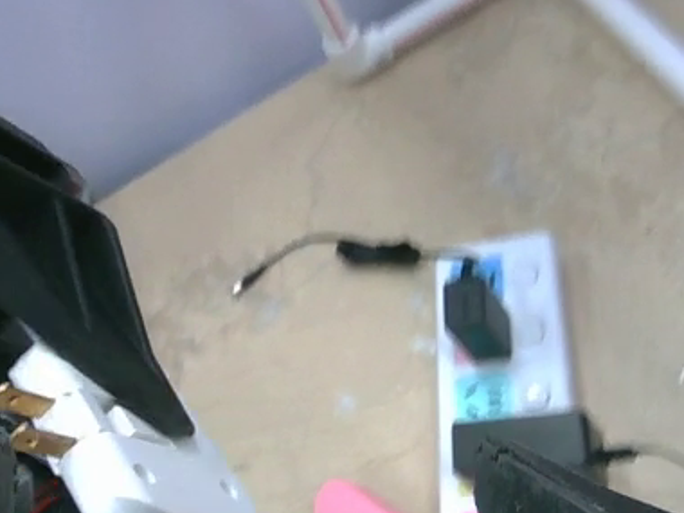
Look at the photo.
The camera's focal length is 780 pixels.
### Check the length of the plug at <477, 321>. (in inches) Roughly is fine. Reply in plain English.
The physical length of the plug at <477, 321> comes to roughly 2 inches.

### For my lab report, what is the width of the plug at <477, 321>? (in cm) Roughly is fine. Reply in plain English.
To fit around the plug at <477, 321>, the fingers should spread 4 centimetres.

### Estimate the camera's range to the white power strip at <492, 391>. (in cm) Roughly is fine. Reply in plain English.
Looking through the camera, the white power strip at <492, 391> is about 48 centimetres away.

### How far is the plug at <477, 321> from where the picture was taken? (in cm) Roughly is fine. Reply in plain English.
Along the camera's viewing axis, the plug at <477, 321> is 45 centimetres out.

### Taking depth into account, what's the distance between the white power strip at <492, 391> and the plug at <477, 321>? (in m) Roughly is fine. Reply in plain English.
The actual distance between the white power strip at <492, 391> and the plug at <477, 321> is close to 0.06 metres.

